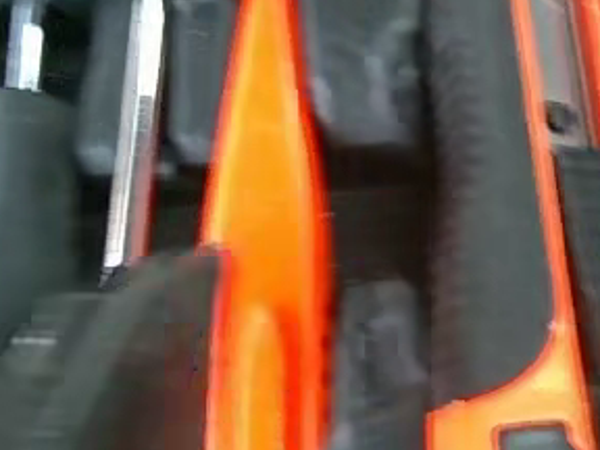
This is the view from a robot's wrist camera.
### The thin all-orange screwdriver at (261, 351) is how far from the camera? Report lengths in cm.
11.2

### Checking: how far is the point at (130, 376) from my camera right now? Report lengths in cm.
7.4

### how far is the thin all-orange screwdriver at (261, 351) from the orange-black utility knife at (546, 161) in real life
Report lengths in cm.
4.6

### Give the depth of the orange-black utility knife at (546, 161) relative to the camera. Report lengths in cm.
10.7

### distance from the point at (421, 32) to the point at (555, 313)? Report lengths in cm.
4.9

### Compute the depth of the point at (559, 73) in camera coordinates. Report lengths in cm.
11.4

### How far into the scene is the point at (592, 55), counting from the camera? Report lengths in cm.
11.6

### nearer the camera? the point at (555, 313) or the point at (290, 101)
point at (555, 313)

